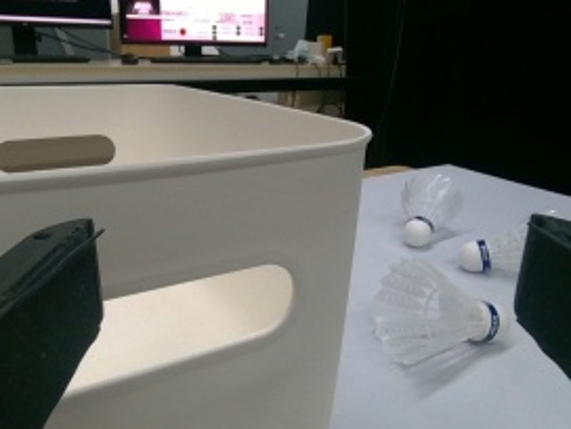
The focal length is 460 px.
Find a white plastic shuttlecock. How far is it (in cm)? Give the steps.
Location: (431, 194)
Edge pixels: (404, 208), (460, 208)
Span in the image = 460 - 404 = 56 px
Real span ≈ 5.7 cm
Depth = focal length × real span / span in the image = 460 × 5.7 / 56 = 46.8 cm
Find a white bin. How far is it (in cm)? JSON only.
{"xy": [221, 200], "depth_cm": 12.7}
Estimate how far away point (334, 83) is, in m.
1.493
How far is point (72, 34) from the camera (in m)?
1.863
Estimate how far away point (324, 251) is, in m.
0.156
